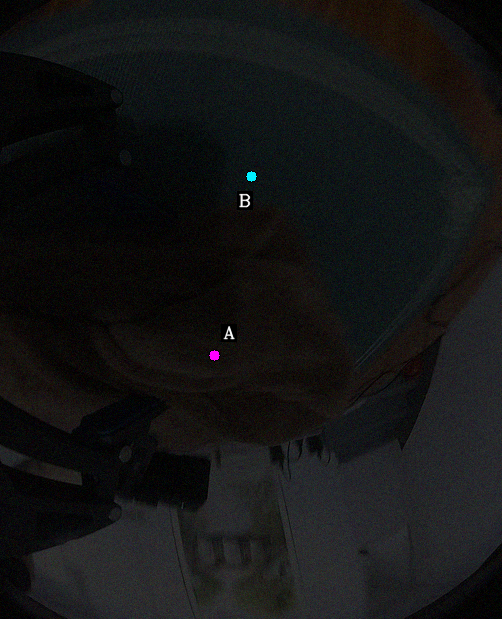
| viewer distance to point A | 3.3 in |
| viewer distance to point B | 4.6 in |
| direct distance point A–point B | 3.8 in |
